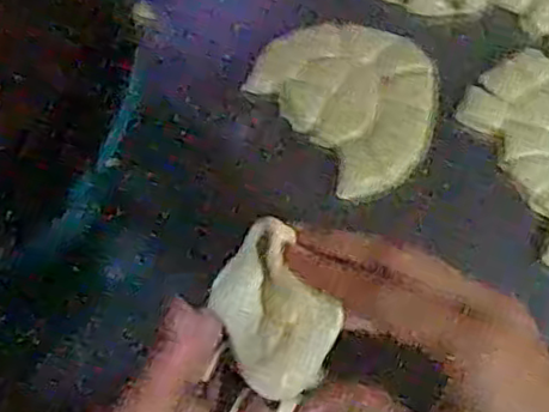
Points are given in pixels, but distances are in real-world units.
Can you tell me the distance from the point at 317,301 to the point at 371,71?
1.254ft

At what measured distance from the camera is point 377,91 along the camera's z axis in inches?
26.17

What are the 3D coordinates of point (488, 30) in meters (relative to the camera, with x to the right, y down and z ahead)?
(0.188, -0.155, 0.668)

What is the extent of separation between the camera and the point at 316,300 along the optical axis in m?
0.329

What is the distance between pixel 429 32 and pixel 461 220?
0.179 meters

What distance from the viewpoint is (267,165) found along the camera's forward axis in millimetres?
635

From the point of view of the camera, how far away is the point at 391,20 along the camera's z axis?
69.4cm

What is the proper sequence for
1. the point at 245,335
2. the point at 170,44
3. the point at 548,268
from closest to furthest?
the point at 245,335, the point at 548,268, the point at 170,44

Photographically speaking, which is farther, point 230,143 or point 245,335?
point 230,143

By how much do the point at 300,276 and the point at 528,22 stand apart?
443mm

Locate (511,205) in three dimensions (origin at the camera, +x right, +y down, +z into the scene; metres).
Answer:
(0.190, 0.000, 0.610)

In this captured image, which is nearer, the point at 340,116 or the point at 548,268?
the point at 548,268

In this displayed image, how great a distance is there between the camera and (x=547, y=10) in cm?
66.7

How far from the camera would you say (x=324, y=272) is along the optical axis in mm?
330

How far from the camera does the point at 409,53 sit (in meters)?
0.677

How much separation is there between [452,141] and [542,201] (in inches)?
3.50

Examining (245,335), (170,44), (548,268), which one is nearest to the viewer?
(245,335)

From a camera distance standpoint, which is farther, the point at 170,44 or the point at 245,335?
the point at 170,44

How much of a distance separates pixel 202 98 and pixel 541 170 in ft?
0.916

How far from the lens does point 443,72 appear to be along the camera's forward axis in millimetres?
664

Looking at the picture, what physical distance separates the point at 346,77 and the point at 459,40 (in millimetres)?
106

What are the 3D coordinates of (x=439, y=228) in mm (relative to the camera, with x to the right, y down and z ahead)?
(130, 17, 608)

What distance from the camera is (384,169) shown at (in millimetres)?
634
